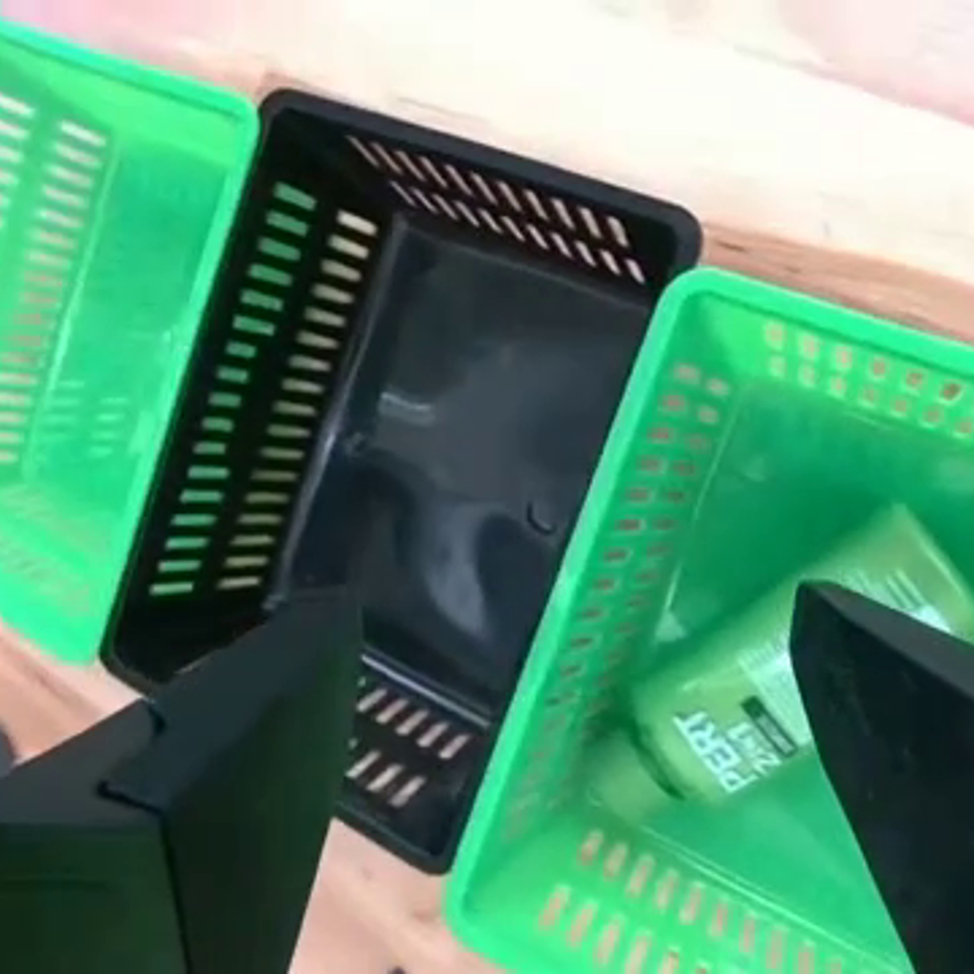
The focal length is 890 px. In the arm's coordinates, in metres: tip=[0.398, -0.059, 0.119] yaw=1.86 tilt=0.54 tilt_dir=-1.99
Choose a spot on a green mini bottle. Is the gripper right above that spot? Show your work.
Green mini bottle: pixel (772, 688)
Going straight down, the gripper lands at: (758, 549)
Error right in the image ≈ 0.007 m
Error up in the image ≈ -0.028 m
Image right, in the arm's axes = (cos(yaw), sin(yaw)) = (cos(1.86), sin(1.86)) = (-0.285, 0.958)
Image up, in the arm's axes = (-sin(yaw), cos(yaw)) = (-0.958, -0.285)
Move = error right × image right + error up × image up = 0.007 × (-0.285, 0.958) + (-0.028) × (-0.958, -0.285) = (0.025, 0.015) m
Goal = tip + move = (0.398, -0.059) + (0.025, 0.015) = (0.423, -0.044) m
Distance to move = √(0.025² + 0.015²) = 0.029 m
Lined up (within 0.02 m)? 0.029 ≥ 0.02, so no
